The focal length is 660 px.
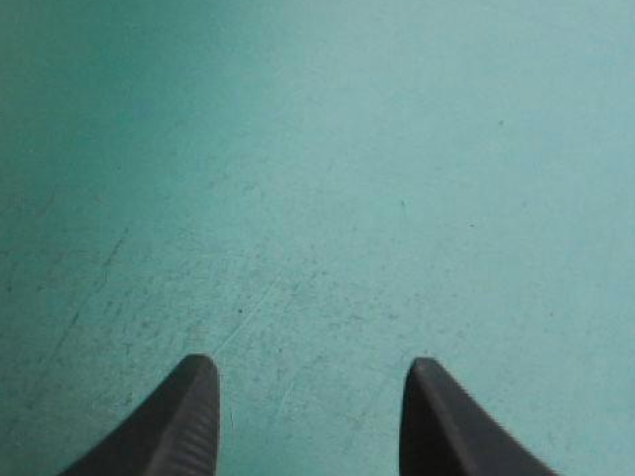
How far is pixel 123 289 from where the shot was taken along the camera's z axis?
1.223ft

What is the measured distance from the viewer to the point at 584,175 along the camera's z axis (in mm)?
424

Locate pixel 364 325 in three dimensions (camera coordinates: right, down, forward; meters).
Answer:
(0.027, 0.050, 0.381)

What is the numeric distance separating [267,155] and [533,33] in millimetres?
202

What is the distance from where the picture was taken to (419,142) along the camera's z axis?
1.379 feet

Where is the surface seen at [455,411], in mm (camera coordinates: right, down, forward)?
(20, 25, 98)

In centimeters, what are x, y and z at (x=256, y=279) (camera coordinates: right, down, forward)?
(-3.5, 2.4, 38.3)

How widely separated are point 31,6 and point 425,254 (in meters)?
0.294

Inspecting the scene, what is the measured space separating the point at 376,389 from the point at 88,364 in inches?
6.19

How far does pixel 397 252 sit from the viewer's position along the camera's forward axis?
39.6 cm

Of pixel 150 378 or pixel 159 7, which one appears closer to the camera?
pixel 150 378

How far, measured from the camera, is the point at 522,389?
0.378 m

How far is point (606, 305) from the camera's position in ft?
1.307

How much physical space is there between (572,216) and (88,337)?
0.963ft

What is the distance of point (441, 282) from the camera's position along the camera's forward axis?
393 millimetres

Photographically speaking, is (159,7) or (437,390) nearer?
(437,390)

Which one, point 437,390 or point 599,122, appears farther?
point 599,122

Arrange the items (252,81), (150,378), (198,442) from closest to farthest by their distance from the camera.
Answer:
(198,442) < (150,378) < (252,81)

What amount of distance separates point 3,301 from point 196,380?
0.300 meters

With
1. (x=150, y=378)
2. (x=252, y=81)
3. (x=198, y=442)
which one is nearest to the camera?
(x=198, y=442)

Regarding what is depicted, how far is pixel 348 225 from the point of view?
39.9 centimetres

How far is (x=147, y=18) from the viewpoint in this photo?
429mm

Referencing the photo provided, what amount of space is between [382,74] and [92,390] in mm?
259
